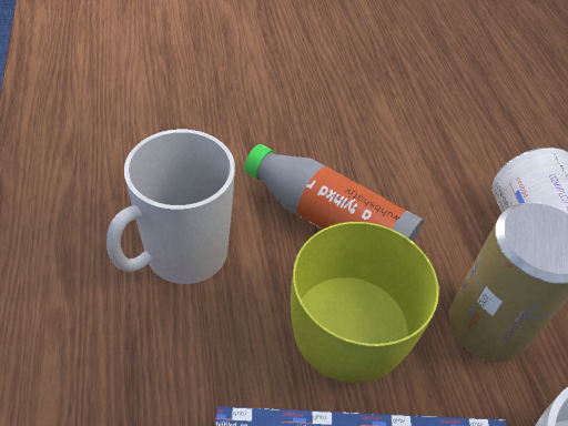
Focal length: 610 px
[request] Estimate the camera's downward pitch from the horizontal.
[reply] 51 degrees
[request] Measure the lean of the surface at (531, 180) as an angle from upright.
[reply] 50 degrees
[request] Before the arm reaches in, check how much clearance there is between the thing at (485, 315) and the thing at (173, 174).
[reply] 7 inches
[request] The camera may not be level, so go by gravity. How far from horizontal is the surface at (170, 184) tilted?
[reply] 87 degrees
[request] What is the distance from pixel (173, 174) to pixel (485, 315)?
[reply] 10 inches
